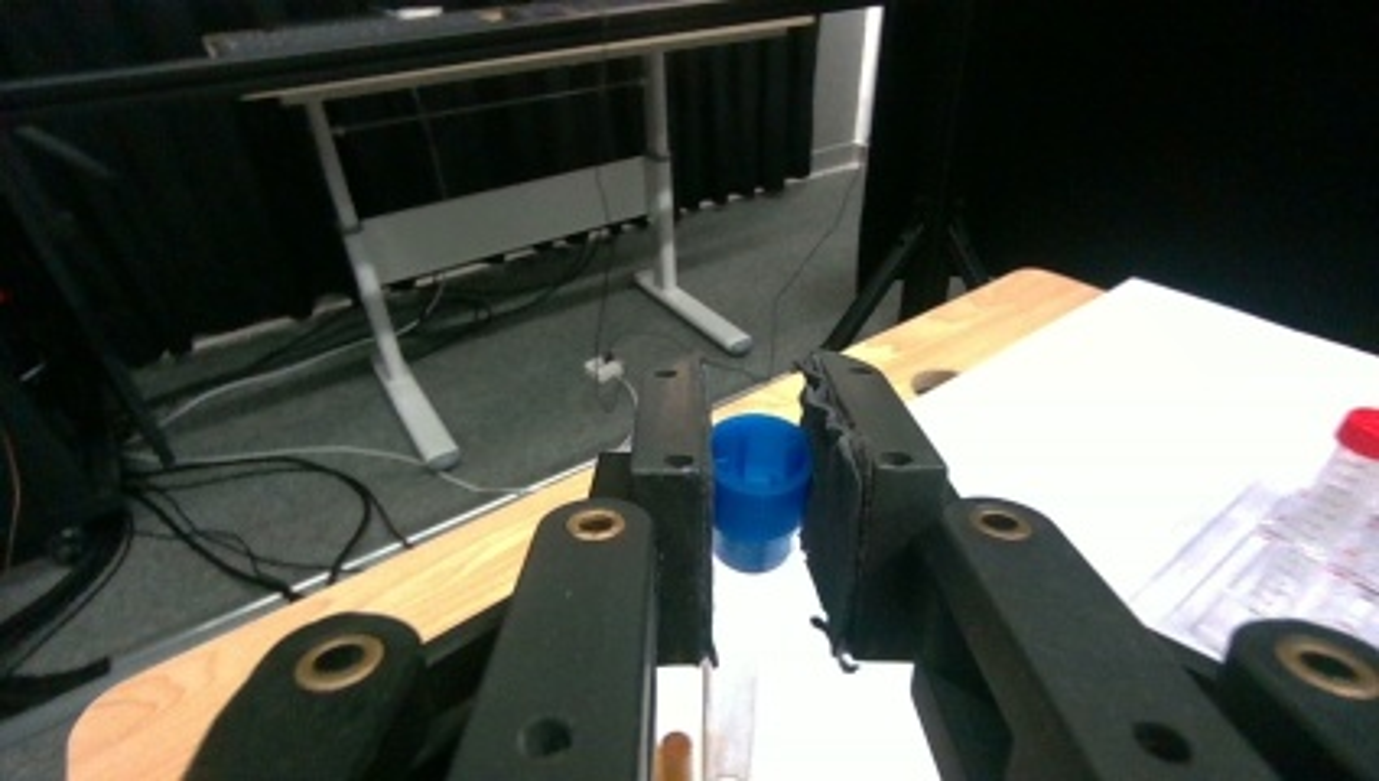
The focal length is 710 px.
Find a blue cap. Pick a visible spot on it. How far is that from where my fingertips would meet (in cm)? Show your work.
Where the fingertips would meet: pixel (749, 438), depth ≈ 11.4 cm
Blue cap: pixel (759, 489), depth ≈ 9.2 cm
Forward = object depth − fingertip depth = 9.2 − 11.4 = -2.2 cm
Right of the fingertips ≈ 0.0 cm
Down from the fingertips ≈ 0.5 cm
Distance = √(forward² + right² + down²) = √((-2.2)² + 0.0² + 0.5²) = 2.3 cm
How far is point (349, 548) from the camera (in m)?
1.26
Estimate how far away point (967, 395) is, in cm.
49.5
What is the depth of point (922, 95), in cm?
139.1
